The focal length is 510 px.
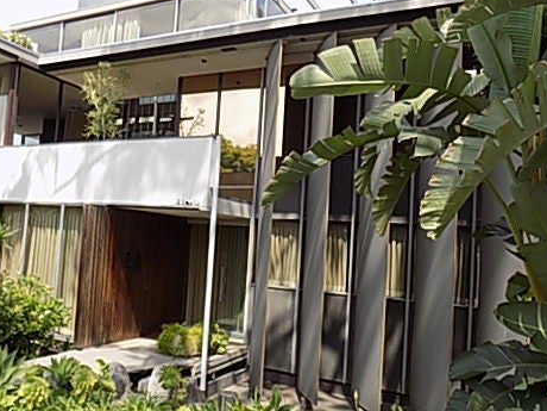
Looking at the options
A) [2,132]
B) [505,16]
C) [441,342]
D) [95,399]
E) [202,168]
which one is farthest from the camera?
[2,132]

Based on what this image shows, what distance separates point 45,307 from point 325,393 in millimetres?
5061

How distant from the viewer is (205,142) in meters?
8.81

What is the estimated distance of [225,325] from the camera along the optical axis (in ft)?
34.7

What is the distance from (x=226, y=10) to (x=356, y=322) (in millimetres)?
6141

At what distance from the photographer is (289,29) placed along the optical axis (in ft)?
29.1

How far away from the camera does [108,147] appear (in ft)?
31.5

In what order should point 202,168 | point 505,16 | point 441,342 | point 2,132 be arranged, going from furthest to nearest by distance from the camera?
point 2,132 > point 202,168 > point 441,342 > point 505,16

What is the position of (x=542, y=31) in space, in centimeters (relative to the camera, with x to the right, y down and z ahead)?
(217, -140, 431)

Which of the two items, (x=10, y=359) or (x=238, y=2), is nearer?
(x=10, y=359)

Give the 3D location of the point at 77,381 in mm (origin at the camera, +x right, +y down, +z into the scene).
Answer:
(-2227, 2005, 5644)

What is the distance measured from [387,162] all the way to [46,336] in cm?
659

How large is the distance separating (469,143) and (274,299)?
6.13m

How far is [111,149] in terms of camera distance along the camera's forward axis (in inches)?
376

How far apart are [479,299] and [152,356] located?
533 cm

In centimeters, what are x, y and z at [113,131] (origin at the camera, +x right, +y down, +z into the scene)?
(-332, -153, 1040)

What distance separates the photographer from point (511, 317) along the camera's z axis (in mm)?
3546

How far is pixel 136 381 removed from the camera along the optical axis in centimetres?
780

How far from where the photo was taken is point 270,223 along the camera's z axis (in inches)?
337

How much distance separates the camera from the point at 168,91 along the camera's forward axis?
11.9 m

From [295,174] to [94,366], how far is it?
4.81m

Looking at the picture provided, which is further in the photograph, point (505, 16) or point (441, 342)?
point (441, 342)

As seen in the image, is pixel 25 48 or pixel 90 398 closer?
pixel 90 398
